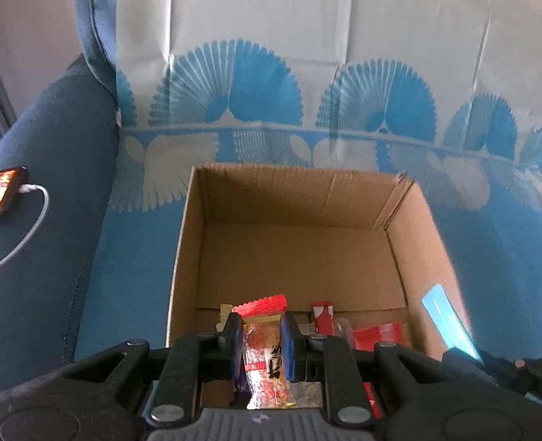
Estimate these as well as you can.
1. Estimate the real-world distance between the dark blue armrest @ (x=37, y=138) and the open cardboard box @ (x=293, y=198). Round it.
The Euclidean distance from the dark blue armrest @ (x=37, y=138) to the open cardboard box @ (x=293, y=198) measures 38 centimetres.
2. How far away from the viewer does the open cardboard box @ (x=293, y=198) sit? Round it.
The depth at the open cardboard box @ (x=293, y=198) is 41 centimetres.
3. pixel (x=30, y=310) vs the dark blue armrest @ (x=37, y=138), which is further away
Of pixel (x=30, y=310) and the dark blue armrest @ (x=37, y=138), the camera is farther from the dark blue armrest @ (x=37, y=138).
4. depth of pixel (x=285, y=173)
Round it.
Pixel (x=285, y=173) is at a depth of 38 centimetres.
